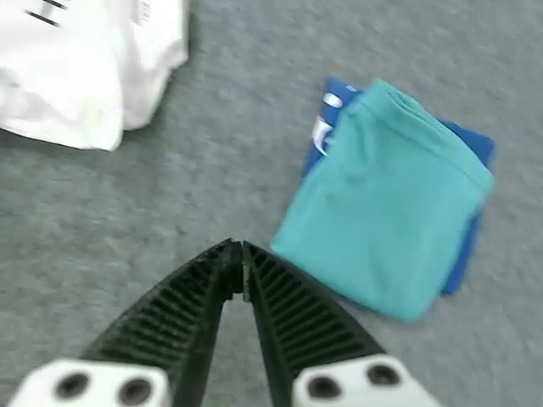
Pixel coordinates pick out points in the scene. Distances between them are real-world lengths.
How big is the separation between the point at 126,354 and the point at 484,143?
0.371m

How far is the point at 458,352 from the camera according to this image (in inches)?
14.82

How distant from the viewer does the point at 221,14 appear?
1.056 ft

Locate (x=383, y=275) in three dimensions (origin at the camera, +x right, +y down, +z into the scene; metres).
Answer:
(0.096, 0.063, 0.317)

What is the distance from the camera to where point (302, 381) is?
0.076 metres

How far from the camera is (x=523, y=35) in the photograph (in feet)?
1.432

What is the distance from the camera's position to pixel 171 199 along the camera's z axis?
297mm

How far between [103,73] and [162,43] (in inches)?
1.88

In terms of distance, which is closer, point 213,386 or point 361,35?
point 213,386

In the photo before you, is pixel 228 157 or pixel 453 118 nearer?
pixel 228 157

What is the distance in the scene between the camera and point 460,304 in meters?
0.381

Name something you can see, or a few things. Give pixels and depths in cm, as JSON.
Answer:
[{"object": "blue shirt", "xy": [471, 144], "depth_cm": 35.7}, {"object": "teal shirt", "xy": [382, 203], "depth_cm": 31.5}]

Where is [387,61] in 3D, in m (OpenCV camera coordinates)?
(0.116, -0.132, 0.373)

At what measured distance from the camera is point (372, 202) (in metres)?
0.313

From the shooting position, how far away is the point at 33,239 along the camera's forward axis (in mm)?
268

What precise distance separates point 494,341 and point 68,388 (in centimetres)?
43.0

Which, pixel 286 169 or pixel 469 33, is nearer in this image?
pixel 286 169

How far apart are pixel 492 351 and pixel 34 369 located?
0.408m
